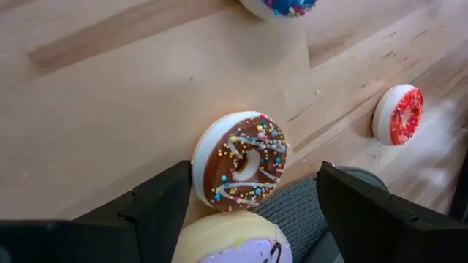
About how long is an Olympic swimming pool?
50 metres

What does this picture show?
It shows several donut-like items with colourful tops on a wooden surface, with a black gripper reaching in from the bottom.

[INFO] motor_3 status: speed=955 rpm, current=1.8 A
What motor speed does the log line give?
The log line gives a motor speed of 955 rpm.

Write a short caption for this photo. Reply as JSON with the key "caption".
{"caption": "Colourful iced donuts on a wooden surface beneath a black gripper"}

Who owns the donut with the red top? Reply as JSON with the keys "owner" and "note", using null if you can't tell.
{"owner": null, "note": "The photo doesn't show who owns it."}

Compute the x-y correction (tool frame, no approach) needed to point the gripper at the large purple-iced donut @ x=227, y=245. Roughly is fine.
14 mm left; 22 mm down

